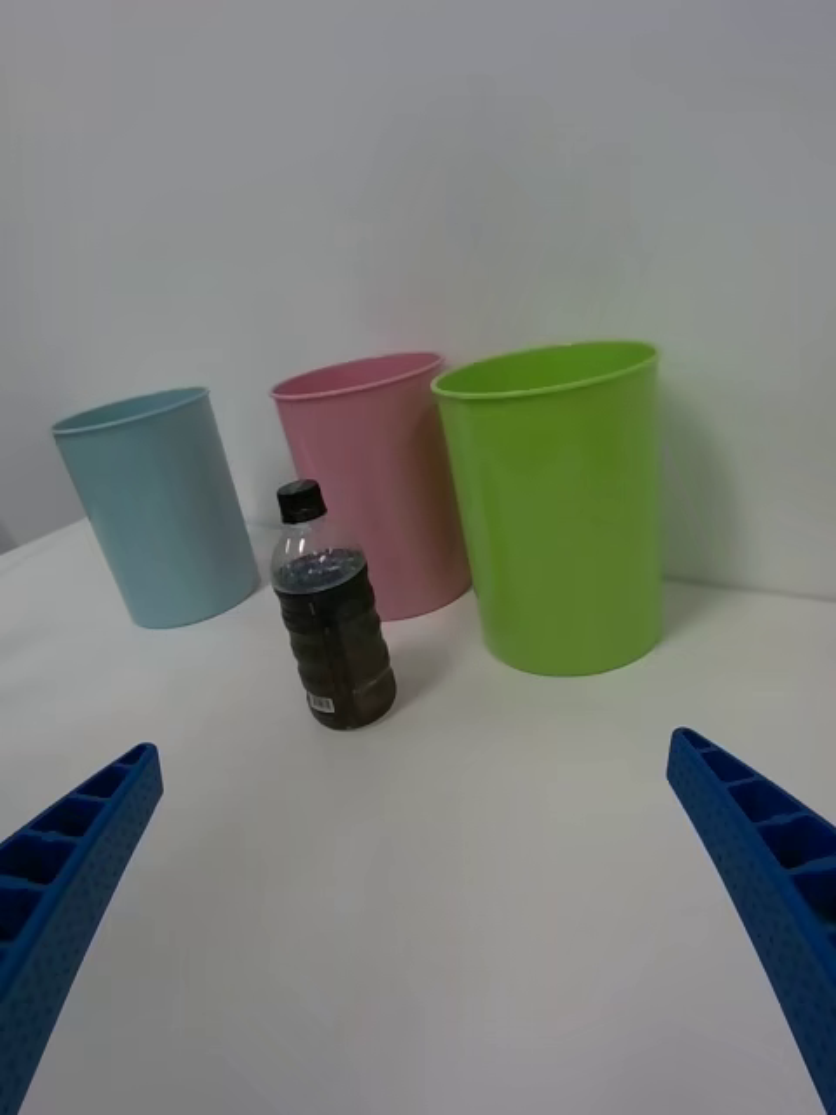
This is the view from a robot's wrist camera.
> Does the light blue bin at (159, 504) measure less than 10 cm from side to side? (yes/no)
No.
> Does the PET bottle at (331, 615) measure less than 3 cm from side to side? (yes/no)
No.
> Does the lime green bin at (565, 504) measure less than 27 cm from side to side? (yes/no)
Yes.
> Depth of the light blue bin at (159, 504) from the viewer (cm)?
66.9
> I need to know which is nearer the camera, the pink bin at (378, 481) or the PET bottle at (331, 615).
PET bottle
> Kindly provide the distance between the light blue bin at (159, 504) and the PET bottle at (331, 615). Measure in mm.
294
